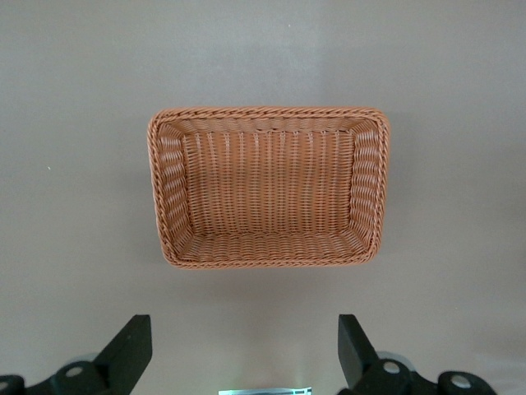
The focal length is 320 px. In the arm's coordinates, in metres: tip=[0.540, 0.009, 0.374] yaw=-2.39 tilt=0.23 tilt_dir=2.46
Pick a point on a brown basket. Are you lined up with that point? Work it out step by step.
Brown basket: pixel (263, 113)
Going straight down, the gripper lands at: (251, 169)
Error right in the picture: about 0.020 m
Error up in the picture: about 0.089 m
Picture right, in the arm's axes = (cos(yaw), sin(yaw)) = (cos(-2.39), sin(-2.39)) = (-0.731, -0.683)
Picture up, in the arm's axes = (-sin(yaw), cos(yaw)) = (0.683, -0.731)
Move = error right * picture right + error up * picture up = 0.020 * (-0.731, -0.683) + 0.089 * (0.683, -0.731) = (0.046, -0.079) m
Target = tip + move = (0.540, 0.009) + (0.046, -0.079) = (0.586, -0.070) m
Length of the move = sqrt(0.046^2 + (-0.079)^2) = 0.091 m
Lined up (within 0.02 m)? 0.091 >= 0.02, so no
